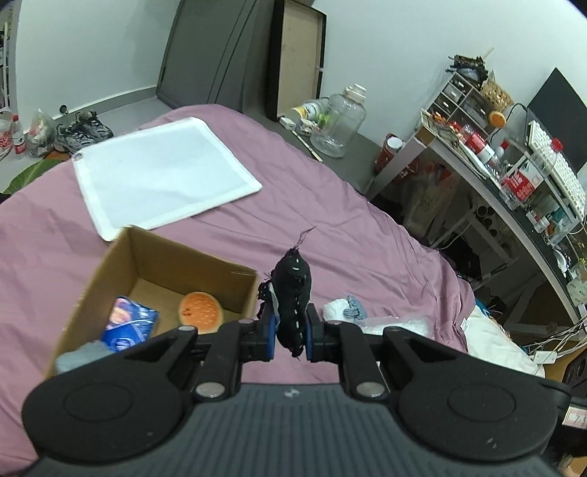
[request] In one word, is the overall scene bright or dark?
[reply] Bright
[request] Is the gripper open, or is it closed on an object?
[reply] Closed on a black object
[request] Between the blue packet at <130, 327> and the bed at <330, 206>, how far is it? Roughly is fine.
[reply] 0.44 metres
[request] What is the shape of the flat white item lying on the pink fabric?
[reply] Rectangular with rounded corners
[request] I'm trying to tell which is farther from the camera, the spot at <201, 307> or the bed at <330, 206>.
[reply] The bed
